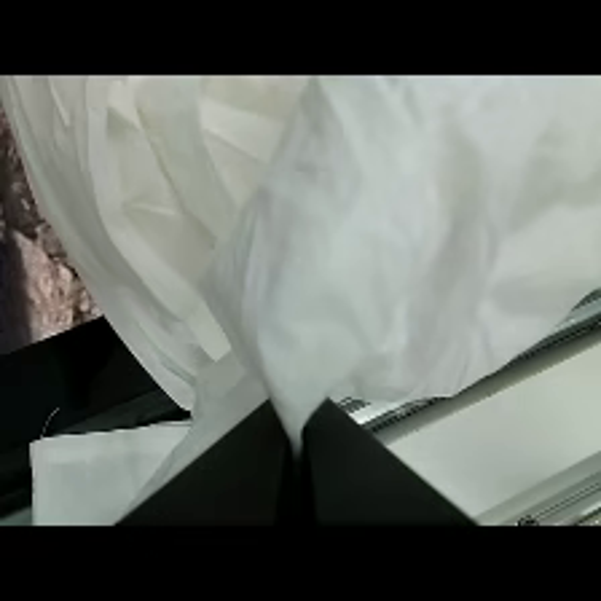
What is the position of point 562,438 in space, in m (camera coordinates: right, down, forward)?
(0.147, 0.067, 0.335)

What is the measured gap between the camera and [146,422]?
0.924 ft

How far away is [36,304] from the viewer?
0.26 meters

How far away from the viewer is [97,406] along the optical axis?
276 mm

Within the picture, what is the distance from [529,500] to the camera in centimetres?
33.2

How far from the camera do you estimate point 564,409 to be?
33.3 centimetres

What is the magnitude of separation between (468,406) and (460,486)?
0.04m

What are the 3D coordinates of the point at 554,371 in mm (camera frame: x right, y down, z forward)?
(140, 31, 328)

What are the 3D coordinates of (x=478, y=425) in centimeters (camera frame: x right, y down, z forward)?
(9.9, 5.7, 32.2)

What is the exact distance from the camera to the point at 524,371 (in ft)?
1.06

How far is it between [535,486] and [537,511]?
0.48 inches

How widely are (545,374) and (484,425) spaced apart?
0.04 m

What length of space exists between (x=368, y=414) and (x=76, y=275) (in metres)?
0.15

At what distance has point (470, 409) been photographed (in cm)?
32.0

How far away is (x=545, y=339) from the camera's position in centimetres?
32.5

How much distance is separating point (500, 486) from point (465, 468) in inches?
0.93

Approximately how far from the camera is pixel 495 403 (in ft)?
1.06
